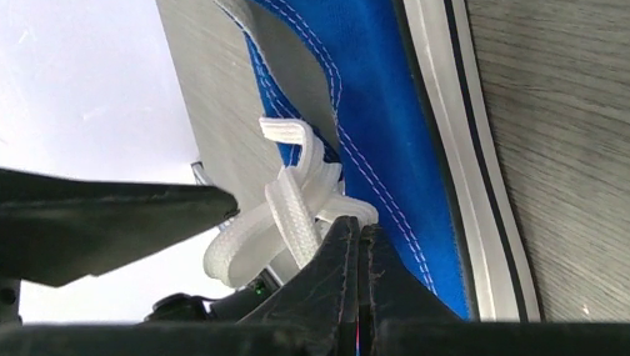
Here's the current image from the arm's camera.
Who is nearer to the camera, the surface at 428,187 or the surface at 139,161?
the surface at 428,187
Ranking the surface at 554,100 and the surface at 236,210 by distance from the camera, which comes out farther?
the surface at 236,210
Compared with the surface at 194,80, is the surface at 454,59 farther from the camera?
no
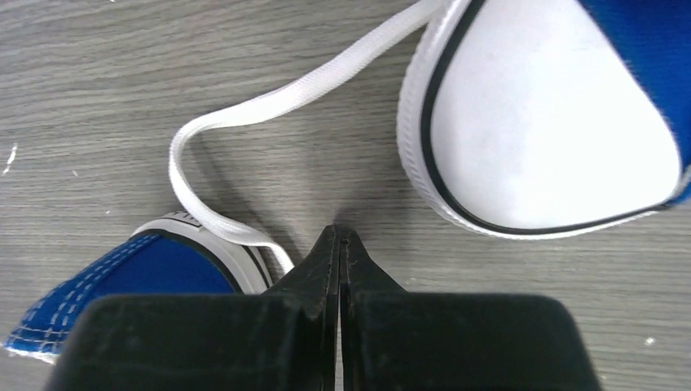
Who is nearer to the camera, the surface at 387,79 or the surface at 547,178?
the surface at 547,178
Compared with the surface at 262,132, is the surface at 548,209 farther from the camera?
no
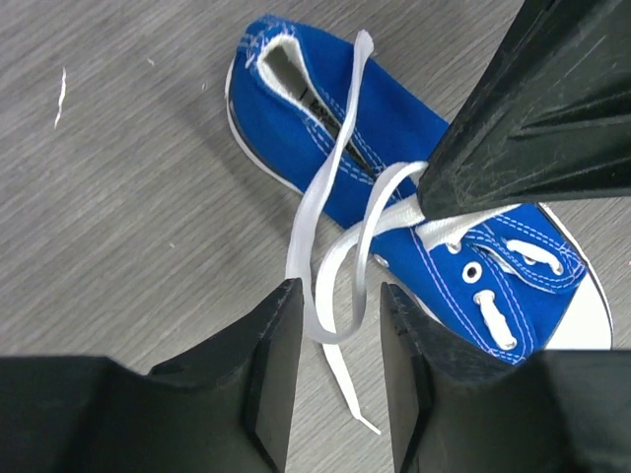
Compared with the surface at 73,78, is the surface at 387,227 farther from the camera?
no
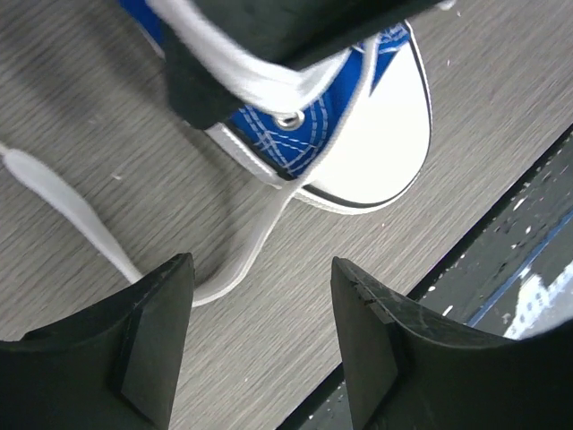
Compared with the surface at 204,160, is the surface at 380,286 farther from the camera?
no
